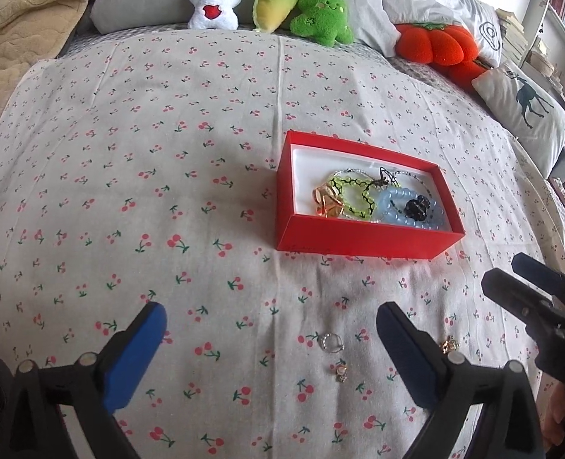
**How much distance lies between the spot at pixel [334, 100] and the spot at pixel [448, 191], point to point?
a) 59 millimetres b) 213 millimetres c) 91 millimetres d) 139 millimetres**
b

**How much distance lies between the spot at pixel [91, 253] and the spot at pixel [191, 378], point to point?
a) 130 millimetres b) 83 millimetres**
a

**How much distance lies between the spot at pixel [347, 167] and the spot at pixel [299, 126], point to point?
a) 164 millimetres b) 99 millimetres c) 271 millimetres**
b

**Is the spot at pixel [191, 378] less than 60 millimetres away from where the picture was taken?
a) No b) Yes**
a

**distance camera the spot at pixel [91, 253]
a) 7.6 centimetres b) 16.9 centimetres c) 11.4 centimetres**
b

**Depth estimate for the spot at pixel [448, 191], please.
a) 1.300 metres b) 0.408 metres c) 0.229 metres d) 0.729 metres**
c

